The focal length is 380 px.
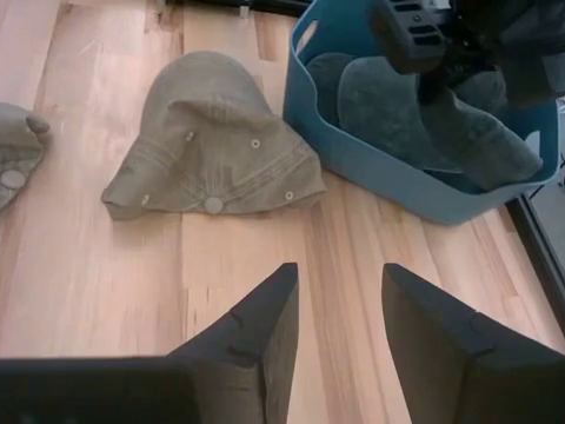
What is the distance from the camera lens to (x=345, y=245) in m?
0.381

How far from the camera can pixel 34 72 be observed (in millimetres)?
403

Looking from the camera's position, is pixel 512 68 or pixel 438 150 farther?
pixel 438 150

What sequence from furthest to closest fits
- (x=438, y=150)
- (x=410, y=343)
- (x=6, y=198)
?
(x=438, y=150)
(x=6, y=198)
(x=410, y=343)

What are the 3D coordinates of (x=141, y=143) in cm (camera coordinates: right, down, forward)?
(-11.3, -5.6, 31.7)

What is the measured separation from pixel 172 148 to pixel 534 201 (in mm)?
1901

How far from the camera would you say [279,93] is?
1.533 ft

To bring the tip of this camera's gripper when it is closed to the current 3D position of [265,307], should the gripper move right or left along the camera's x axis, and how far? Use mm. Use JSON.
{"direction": "left", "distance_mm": 21}

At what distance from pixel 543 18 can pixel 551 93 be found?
48 millimetres

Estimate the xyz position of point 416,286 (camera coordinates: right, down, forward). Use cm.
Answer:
(3.1, 1.7, 8.6)

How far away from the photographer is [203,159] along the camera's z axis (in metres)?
0.351

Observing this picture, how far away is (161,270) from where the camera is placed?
330 mm

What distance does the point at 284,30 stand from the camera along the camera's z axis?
0.533 meters

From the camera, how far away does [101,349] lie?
291 mm

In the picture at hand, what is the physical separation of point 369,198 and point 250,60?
9.15 inches

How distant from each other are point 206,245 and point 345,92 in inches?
8.01

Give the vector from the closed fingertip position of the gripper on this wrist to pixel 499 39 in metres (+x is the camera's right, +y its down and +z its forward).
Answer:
(0.130, -0.136, 0.140)

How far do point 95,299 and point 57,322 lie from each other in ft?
0.096

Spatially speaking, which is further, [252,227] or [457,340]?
[252,227]

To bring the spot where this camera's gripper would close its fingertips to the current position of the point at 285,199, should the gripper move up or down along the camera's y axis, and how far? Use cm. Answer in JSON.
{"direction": "up", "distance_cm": 3.1}

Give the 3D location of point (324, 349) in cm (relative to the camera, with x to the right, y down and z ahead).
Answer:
(3.6, 11.8, 32.5)

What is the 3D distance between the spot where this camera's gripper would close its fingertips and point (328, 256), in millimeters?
266

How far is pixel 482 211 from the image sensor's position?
1.203 ft

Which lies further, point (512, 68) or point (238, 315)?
point (512, 68)

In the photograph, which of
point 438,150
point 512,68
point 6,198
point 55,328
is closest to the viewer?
point 512,68

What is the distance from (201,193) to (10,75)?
0.758 ft

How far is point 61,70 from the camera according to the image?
413mm
